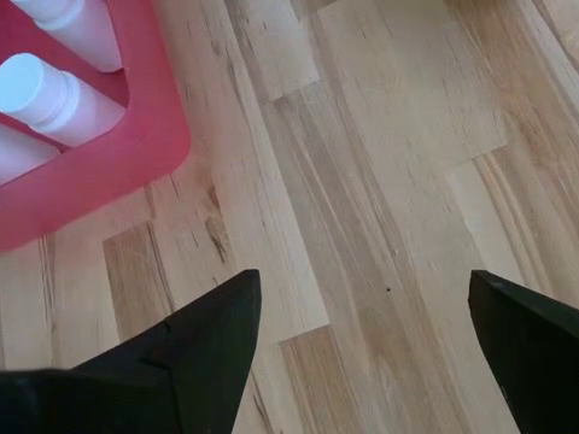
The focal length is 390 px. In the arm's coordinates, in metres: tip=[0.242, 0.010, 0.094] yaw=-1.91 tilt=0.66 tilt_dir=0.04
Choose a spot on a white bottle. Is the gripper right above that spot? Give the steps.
White bottle: at (39, 94)
Going straight down, the gripper lands at: (409, 300)
Error right in the image ≈ -0.186 m
Error up in the image ≈ 0.108 m
Image right, in the arm's axes = (cos(yaw), sin(yaw)) = (cos(-1.91), sin(-1.91)) = (-0.333, -0.943)
Image up, in the arm's axes = (-sin(yaw), cos(yaw)) = (0.943, -0.333)
Move = error right · image right + error up · image up = -0.186 · (-0.333, -0.943) + 0.108 · (0.943, -0.333) = (0.164, 0.139) m
New position = tip + move = (0.242, 0.010) + (0.164, 0.139) = (0.406, 0.149) m
Length of the move = √(0.164² + 0.139²) = 0.215 m
Lined up (within 0.02 m)? 0.215 ≥ 0.02, so no
